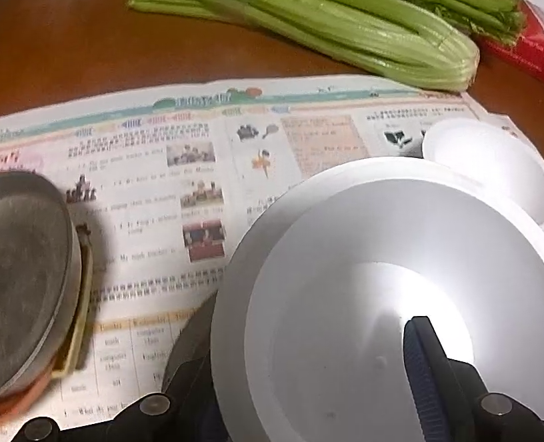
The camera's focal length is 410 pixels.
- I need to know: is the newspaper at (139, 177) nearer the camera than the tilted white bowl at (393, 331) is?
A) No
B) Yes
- A) No
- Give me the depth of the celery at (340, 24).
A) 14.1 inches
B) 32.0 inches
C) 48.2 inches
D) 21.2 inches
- A) 14.1 inches
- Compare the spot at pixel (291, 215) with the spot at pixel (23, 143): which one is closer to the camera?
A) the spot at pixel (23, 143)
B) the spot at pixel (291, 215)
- B) the spot at pixel (291, 215)
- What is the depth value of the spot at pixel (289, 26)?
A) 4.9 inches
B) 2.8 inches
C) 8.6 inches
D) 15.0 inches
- D) 15.0 inches
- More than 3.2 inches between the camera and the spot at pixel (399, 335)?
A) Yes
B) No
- A) Yes
